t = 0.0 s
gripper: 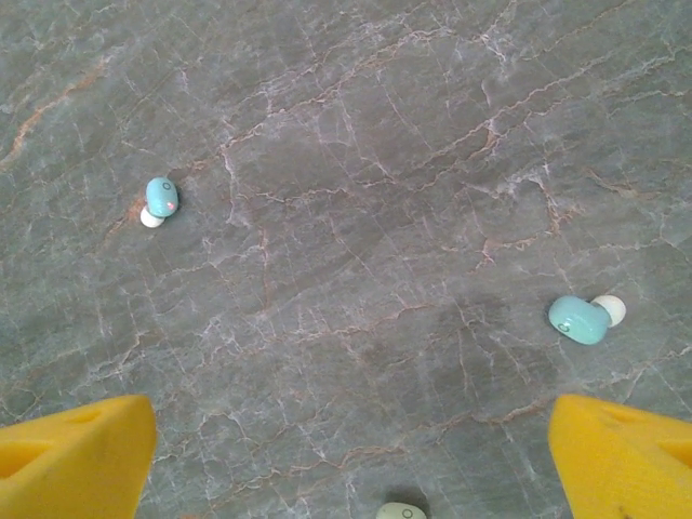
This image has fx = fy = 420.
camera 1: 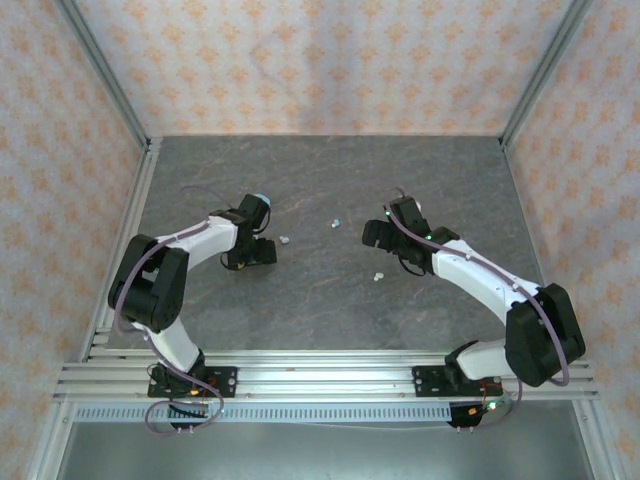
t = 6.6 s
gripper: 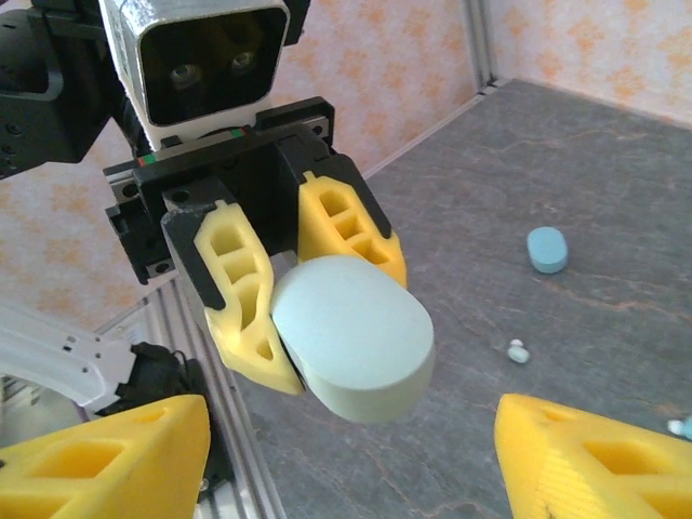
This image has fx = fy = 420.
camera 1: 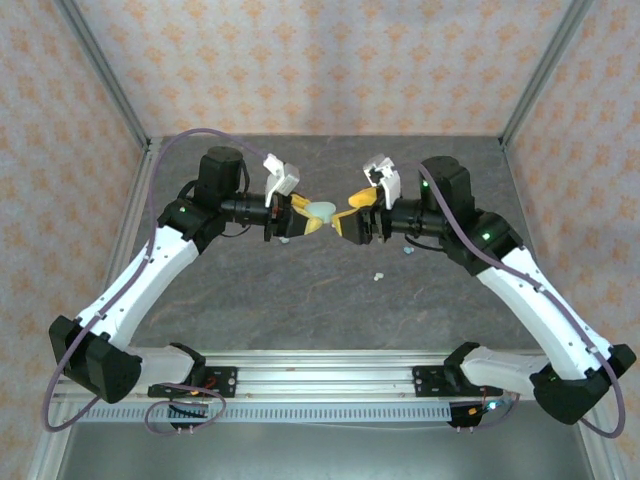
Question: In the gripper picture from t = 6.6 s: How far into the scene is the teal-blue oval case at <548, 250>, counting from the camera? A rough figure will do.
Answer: That's 0.50m.

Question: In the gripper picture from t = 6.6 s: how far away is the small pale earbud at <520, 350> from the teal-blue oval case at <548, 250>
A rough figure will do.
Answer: Estimated: 0.13m.

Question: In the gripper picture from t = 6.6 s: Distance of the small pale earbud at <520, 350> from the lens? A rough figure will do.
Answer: Roughly 0.45m from the viewpoint.

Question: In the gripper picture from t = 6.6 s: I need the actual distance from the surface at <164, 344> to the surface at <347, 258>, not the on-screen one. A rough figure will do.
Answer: Close to 0.63m.

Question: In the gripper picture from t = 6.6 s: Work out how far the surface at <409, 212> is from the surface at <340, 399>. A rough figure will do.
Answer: My estimate is 0.57m.

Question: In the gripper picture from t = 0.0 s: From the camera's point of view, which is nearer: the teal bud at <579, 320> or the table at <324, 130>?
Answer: Should be the teal bud.

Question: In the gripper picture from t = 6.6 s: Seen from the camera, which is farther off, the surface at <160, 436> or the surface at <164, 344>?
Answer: The farther one is the surface at <164, 344>.

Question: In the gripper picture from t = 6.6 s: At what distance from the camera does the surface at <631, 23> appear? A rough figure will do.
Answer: Approximately 0.57m.

